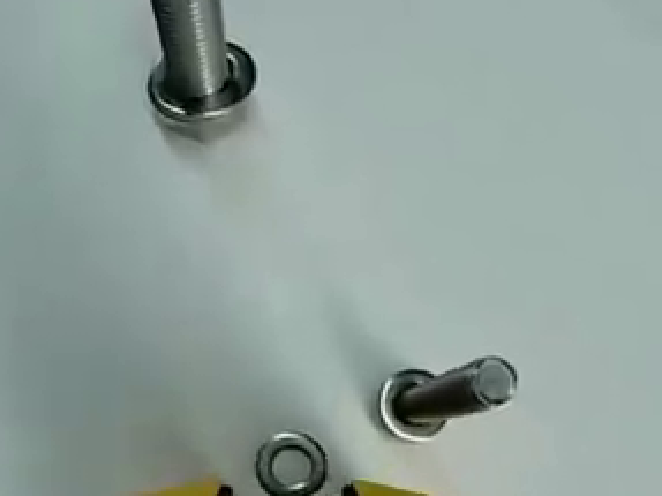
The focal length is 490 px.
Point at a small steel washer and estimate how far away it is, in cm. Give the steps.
Location: (291, 467)
Edges: (254, 467), (326, 467)
Apparent size = 326 - 254 = 72 px
Physical size: about 1.9 cm
Depth = focal length * physical size / apparent size = 490 * 1.9 / 72 = 12.9 cm
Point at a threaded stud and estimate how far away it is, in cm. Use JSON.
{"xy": [190, 31], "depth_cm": 12.4}
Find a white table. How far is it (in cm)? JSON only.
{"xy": [536, 68], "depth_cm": 17.6}
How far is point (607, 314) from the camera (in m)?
0.138
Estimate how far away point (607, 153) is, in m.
0.161
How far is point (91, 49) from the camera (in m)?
0.179
